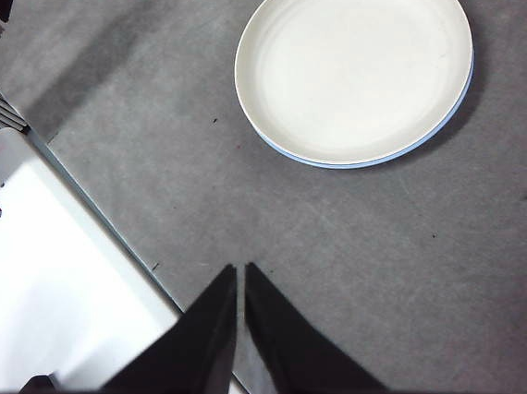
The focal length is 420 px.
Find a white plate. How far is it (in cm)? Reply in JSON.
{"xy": [355, 54], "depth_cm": 39.4}
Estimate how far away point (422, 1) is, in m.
0.374
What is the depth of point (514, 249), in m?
0.303
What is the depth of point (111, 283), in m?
0.402
